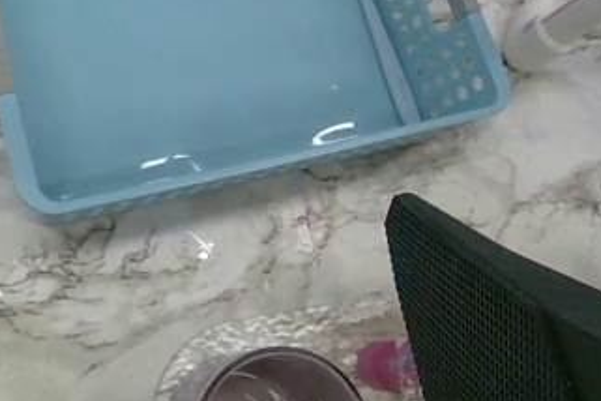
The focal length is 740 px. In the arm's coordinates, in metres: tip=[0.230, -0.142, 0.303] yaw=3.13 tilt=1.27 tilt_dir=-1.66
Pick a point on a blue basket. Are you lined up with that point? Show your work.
Blue basket: at (203, 14)
Where the gripper would land if lowered vertically: (59, 341)
Offset right in the image ~ 0.081 m
Offset up in the image ~ 0.217 m
Image right, in the arm's axes = (cos(yaw), sin(yaw)) = (cos(3.13), sin(3.13)) = (-1.000, 0.012)
Image up, in the arm's axes = (-sin(yaw), cos(yaw)) = (-0.012, -1.000)
Move = offset right * image right + offset up * image up = 0.081 * (-1.000, 0.012) + 0.217 * (-0.012, -1.000) = (-0.084, -0.216) m
Target = tip + move = (0.230, -0.142) + (-0.084, -0.216) = (0.146, -0.358) m
Length of the move = sqrt((-0.084)**2 + (-0.216)**2) = 0.232 m
Lined up (within 0.02 m)? 0.232 >= 0.02, so no
